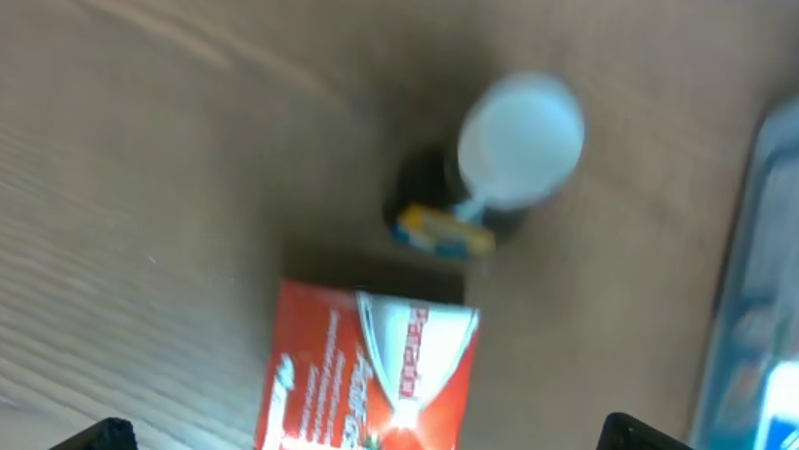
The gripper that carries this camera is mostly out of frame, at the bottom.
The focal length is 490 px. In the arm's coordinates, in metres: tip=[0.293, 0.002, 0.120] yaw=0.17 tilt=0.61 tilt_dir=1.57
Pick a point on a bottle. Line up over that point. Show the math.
Bottle: pixel (517, 142)
Where the gripper would land: (325, 390)
Offset right in the image ≈ 0.046 m
Offset up in the image ≈ 0.072 m
Image right, in the arm's axes = (cos(yaw), sin(yaw)) = (cos(0.17), sin(0.17)) = (0.986, 0.169)
Image up, in the arm's axes = (-sin(yaw), cos(yaw)) = (-0.169, 0.986)
Move = offset right × image right + offset up × image up = 0.046 × (0.986, 0.169) + 0.072 × (-0.169, 0.986) = (0.033, 0.079) m
Goal = tip + move = (0.293, 0.002) + (0.033, 0.079) = (0.326, 0.081) m
Length of the move = √(0.033² + 0.079²) = 0.086 m
Lined up to begin with (within 0.02 m)? 0.086 ≥ 0.02, so no
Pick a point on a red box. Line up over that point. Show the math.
Red box: pixel (372, 380)
Where the gripper would land: (325, 390)
Offset right in the image ≈ 0.019 m
Offset up in the image ≈ 0.004 m
Image right, in the arm's axes = (cos(yaw), sin(yaw)) = (cos(0.17), sin(0.17)) = (0.986, 0.169)
Image up, in the arm's axes = (-sin(yaw), cos(yaw)) = (-0.169, 0.986)
Move = offset right × image right + offset up × image up = 0.019 × (0.986, 0.169) + 0.004 × (-0.169, 0.986) = (0.018, 0.007) m
Goal = tip + move = (0.293, 0.002) + (0.018, 0.007) = (0.311, 0.009) m
Length of the move = √(0.018² + 0.007²) = 0.019 m
Lined up to begin with (within 0.02 m)? 0.019 < 0.02, so yes
